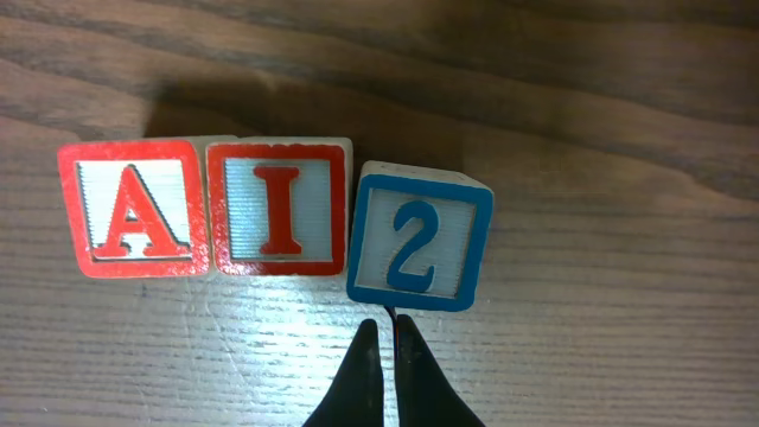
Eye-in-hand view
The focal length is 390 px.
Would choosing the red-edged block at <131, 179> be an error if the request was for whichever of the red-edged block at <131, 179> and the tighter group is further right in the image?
yes
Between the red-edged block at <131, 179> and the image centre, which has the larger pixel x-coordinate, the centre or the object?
the centre
